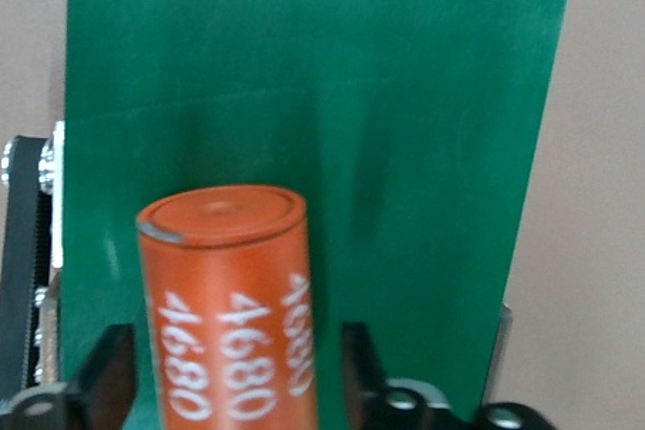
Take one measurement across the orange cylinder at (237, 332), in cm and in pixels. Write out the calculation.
Physical size: about 4.1 cm
Opposite edges: (152, 337), (310, 328)
Size in pixels = sqrt((310 - 152)^2 + (337 - 328)^2) = 158 px
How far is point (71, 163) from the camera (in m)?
0.166
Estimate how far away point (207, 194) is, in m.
0.160
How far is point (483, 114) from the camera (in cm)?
17.4
